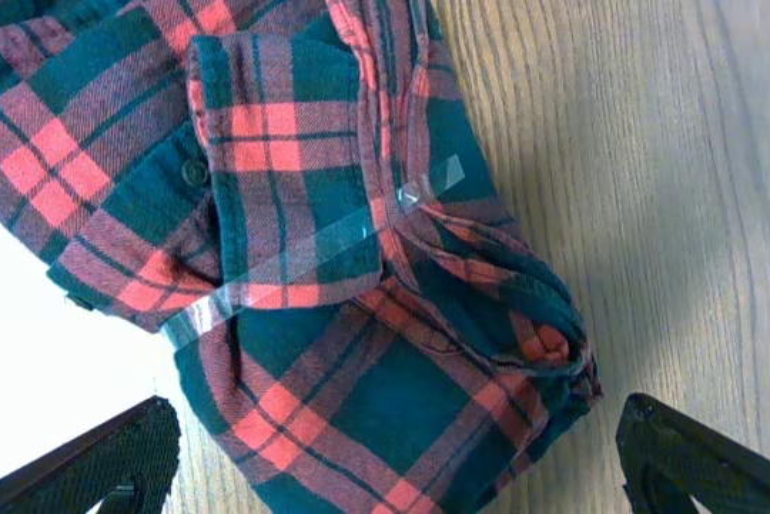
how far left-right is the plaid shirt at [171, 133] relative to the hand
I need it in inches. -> left by 3.2 in
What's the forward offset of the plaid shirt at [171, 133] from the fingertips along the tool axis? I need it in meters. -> 0.110 m
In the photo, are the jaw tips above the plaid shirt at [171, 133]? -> no
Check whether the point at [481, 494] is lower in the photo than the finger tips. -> yes
